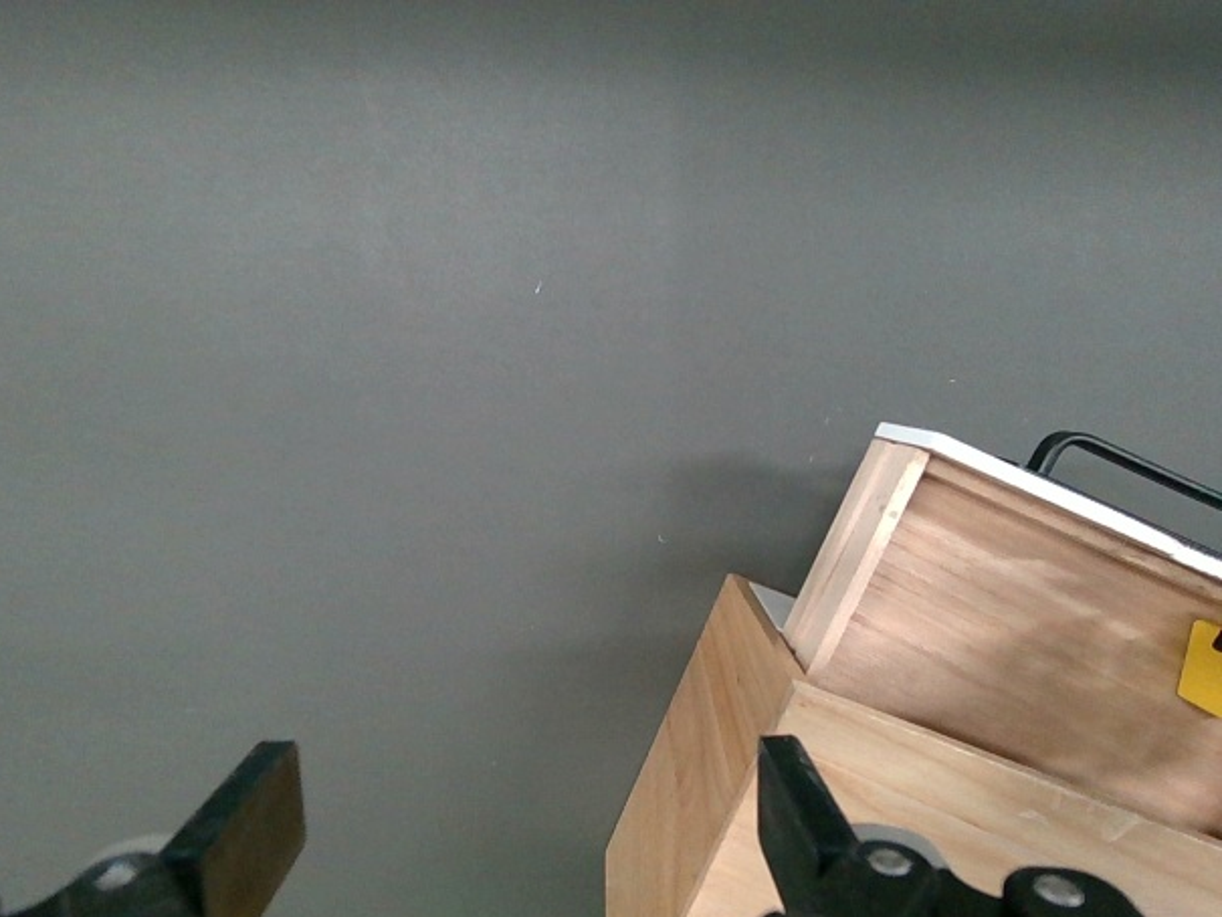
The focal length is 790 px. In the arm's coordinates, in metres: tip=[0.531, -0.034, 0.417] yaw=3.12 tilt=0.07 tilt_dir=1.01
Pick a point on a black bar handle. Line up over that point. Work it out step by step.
Black bar handle: pixel (1049, 449)
Where the gripper would land: (589, 493)
Offset right in the image ≈ 0.251 m
Offset up in the image ≈ 0.043 m
Image right, in the arm's axes = (cos(yaw), sin(yaw)) = (cos(3.12), sin(3.12)) = (-1.000, 0.022)
Image up, in the arm's axes = (-sin(yaw), cos(yaw)) = (-0.022, -1.000)
Move = offset right × image right + offset up × image up = 0.251 × (-1.000, 0.022) + 0.043 × (-0.022, -1.000) = (-0.252, -0.037) m
Goal = tip + move = (0.531, -0.034) + (-0.252, -0.037) = (0.279, -0.071) m
Length of the move = √((-0.252)² + (-0.037)²) = 0.255 m
Lined up before the move (within 0.02 m)? 0.255 ≥ 0.02, so no
